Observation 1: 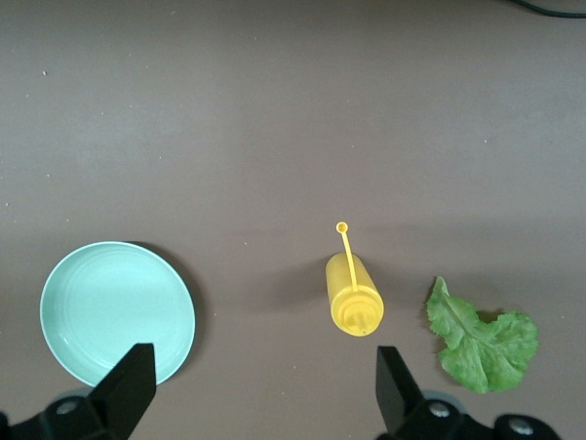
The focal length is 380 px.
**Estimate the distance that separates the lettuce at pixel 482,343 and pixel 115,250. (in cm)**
47.3

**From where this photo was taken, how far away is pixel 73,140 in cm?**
47.1

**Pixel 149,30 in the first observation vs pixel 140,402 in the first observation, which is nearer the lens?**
pixel 140,402 in the first observation

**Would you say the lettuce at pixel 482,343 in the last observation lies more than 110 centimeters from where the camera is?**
No

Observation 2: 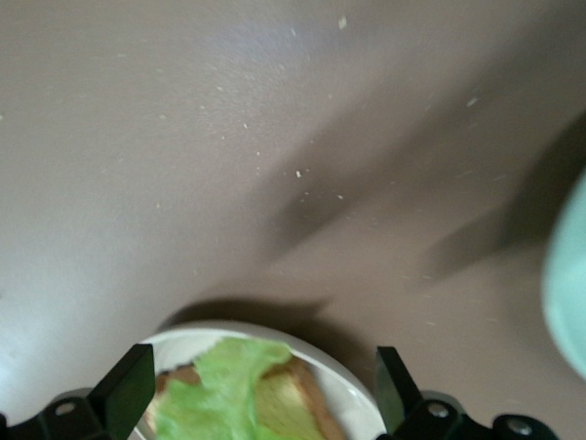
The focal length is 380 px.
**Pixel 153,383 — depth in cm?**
15.1

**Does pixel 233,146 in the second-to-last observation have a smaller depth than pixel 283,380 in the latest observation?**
No

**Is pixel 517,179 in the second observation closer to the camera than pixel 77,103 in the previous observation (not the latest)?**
Yes

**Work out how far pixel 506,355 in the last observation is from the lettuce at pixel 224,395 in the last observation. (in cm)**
16.6

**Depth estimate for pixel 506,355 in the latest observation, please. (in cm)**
21.3

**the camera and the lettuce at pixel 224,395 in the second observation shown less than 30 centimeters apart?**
Yes

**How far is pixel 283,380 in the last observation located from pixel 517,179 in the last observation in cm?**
17.1

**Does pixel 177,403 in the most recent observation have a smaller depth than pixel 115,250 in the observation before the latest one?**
Yes

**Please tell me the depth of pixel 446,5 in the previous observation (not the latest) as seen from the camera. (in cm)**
43.0

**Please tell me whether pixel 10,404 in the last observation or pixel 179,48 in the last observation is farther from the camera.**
pixel 10,404 in the last observation

